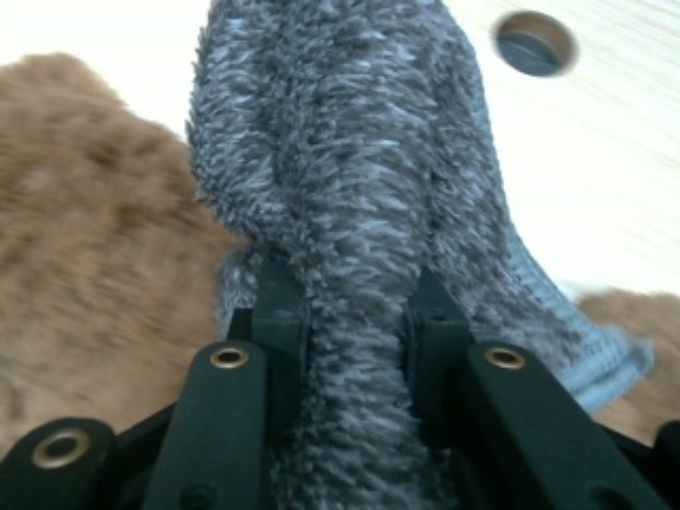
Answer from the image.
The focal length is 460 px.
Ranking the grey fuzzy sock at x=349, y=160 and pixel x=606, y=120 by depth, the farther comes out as pixel x=606, y=120.
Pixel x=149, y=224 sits 0.137 m from the camera.
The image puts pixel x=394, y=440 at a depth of 0.079 m.
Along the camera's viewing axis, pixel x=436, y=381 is 0.080 m out.
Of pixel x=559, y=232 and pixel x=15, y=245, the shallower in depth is pixel x=15, y=245.
